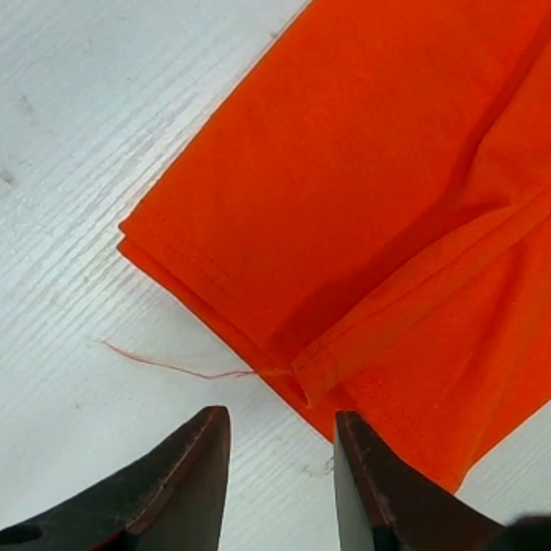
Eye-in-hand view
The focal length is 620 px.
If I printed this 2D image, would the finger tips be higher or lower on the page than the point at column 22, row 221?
Lower
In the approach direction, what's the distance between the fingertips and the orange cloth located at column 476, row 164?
144 mm
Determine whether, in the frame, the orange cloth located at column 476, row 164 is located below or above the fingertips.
Above
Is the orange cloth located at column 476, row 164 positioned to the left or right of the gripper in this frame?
Right
